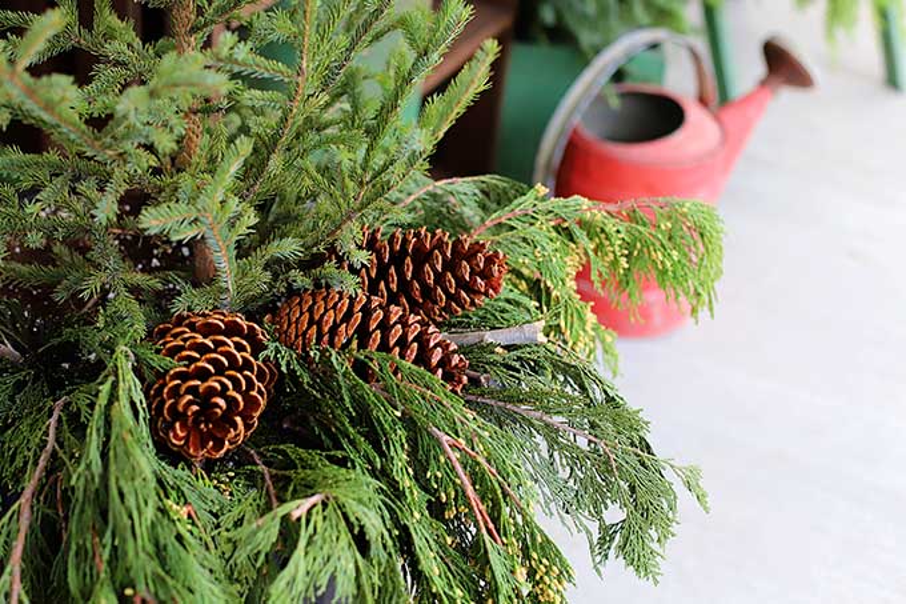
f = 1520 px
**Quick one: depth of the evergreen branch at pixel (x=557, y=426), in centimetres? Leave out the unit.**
95.5

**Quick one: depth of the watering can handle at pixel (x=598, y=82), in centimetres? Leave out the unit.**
137.0

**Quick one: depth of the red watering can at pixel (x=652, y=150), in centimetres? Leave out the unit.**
141.6

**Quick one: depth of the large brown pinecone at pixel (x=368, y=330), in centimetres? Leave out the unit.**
93.7

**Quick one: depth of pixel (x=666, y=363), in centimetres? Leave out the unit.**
143.1

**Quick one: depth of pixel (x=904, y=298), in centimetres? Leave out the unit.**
160.7

